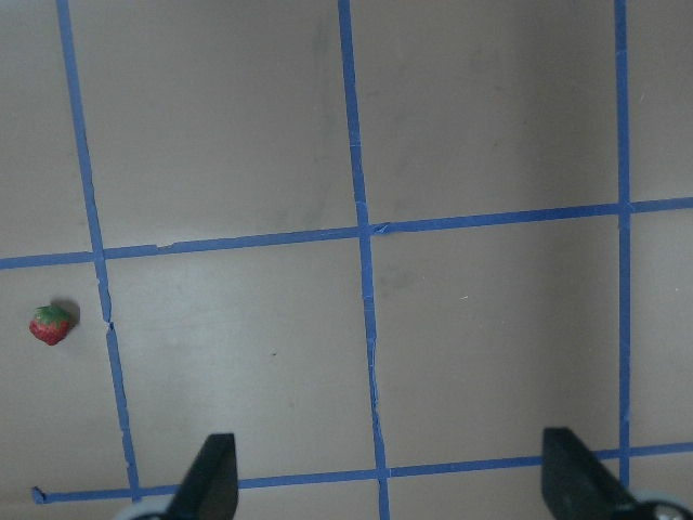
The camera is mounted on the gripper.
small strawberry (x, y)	<52, 325>
